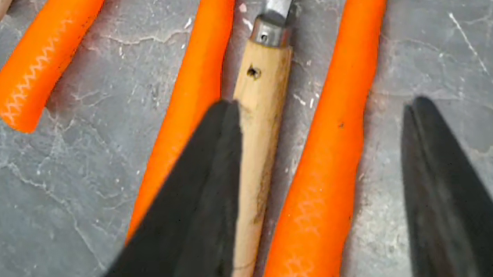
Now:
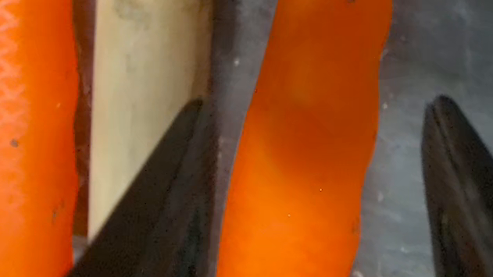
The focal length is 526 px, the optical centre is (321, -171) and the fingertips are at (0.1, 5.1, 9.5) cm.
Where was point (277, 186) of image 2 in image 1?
[299, 229]
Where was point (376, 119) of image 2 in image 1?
[354, 206]
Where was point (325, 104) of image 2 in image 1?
[326, 181]
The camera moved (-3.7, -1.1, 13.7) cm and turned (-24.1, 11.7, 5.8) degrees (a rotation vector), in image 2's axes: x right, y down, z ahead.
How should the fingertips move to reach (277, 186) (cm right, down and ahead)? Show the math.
In image 1: (299, 229)
Lens distortion: small
Without the rotation = (299, 229) rotated by (24.1, -11.7, -5.8) degrees = (226, -39)
Disparity in y = -39 − 186 = -225 px
Pixels from centre = -39 − (-171) = 132 px
Depth = (focal length × move down − pixels from centre × move ahead) / disparity = (526 × (-1.1) − 132 × 13.7) / (-225) = (-578.6 − 1808.4) / (-225) = -2387 / (-225) = 10.6 cm
Right of the camera ≈ -0.9 cm
Down from the camera ≈ 6.7 cm
Offset = (right, down, depth) − fingertips = (-0.9, 6.7, 10.6) − (0.1, 5.1, 9.5) = (-1.0, 1.6, 1.1) cm
Between the fingers? no
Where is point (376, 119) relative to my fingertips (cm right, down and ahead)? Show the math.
In image 1: (354, 206)
Lens distortion: small, but non-square pixels can throw off triangulation
Depth by eye ≈ 10.7 cm
Right of the camera ≈ 1.1 cm
Down from the camera ≈ 5.5 cm
Offset = (right, down, depth) − fingertips = (1.1, 5.5, 10.7) − (0.1, 5.1, 9.5) = (1.0, 0.4, 1.2) cm
Between the fingers? maybe
